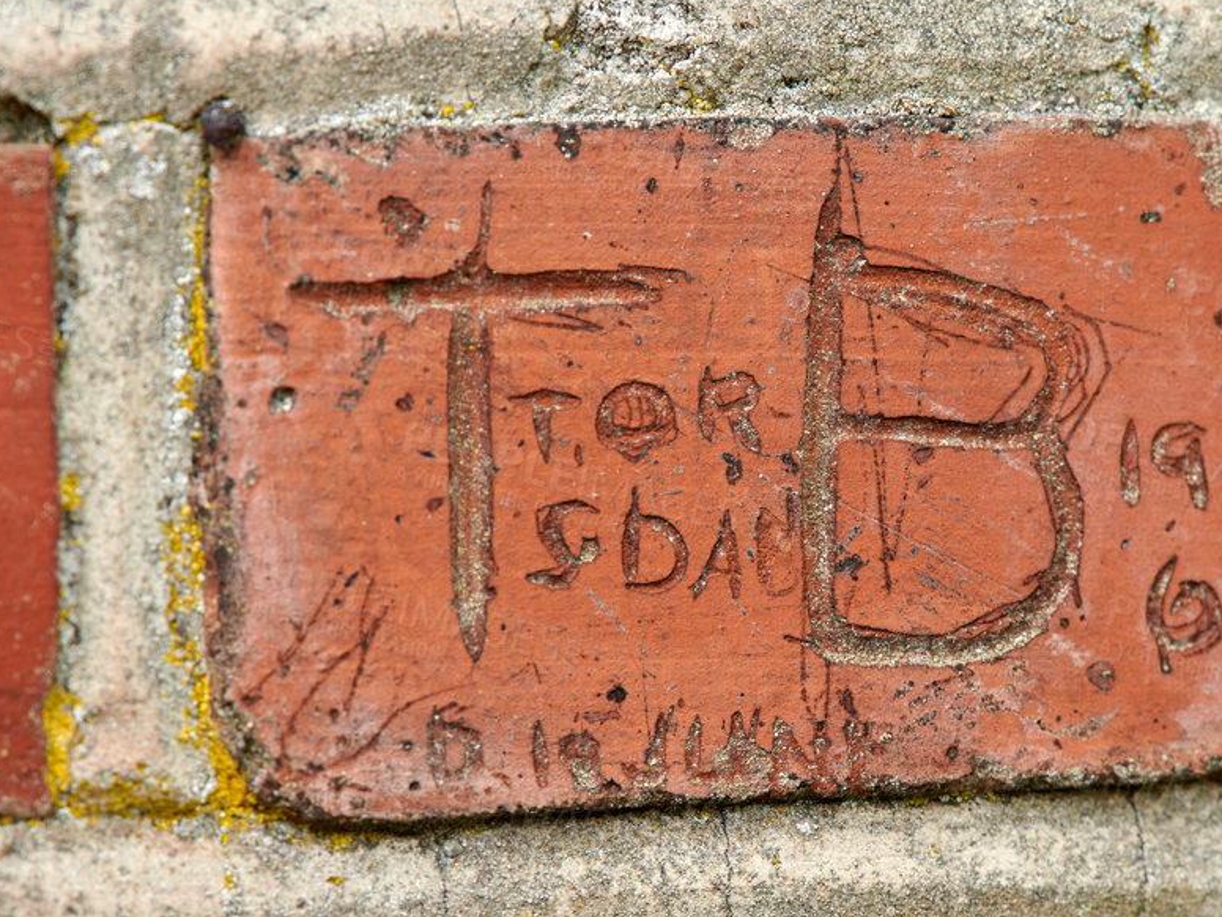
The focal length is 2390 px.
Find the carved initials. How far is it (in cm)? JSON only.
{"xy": [934, 429], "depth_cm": 21.8}
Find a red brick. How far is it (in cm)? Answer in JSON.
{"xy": [729, 462], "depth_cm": 21.7}
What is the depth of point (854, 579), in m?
0.217
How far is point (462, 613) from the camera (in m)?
0.217
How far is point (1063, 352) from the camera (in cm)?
21.9
